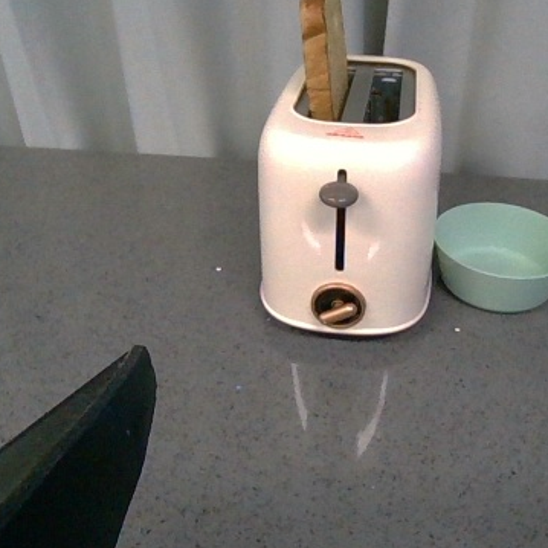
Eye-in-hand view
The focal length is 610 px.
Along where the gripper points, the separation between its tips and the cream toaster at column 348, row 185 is 26.5 centimetres.
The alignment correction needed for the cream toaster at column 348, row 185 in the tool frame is 0.1 centimetres to the left and 8.7 centimetres down.
